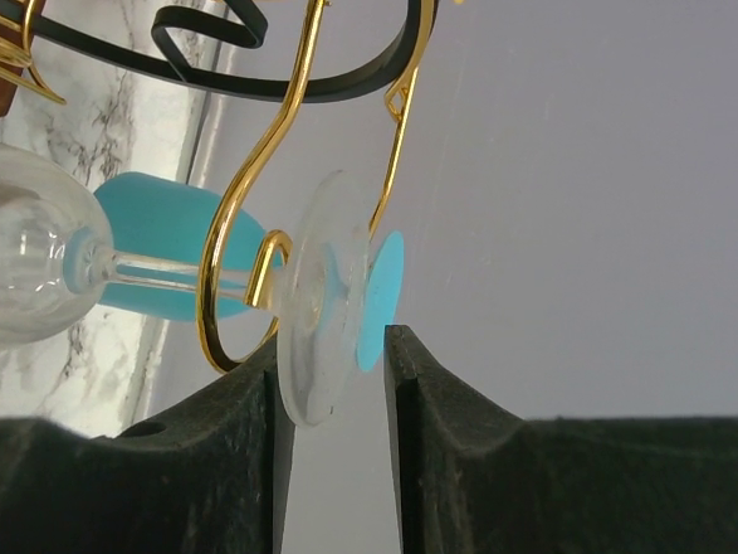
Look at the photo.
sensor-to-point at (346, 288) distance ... 162 millimetres
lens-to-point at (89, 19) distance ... 348 millimetres
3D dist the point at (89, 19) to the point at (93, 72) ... 35 millimetres
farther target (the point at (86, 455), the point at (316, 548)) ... The point at (316, 548)
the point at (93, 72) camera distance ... 360 millimetres
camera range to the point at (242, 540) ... 76 millimetres
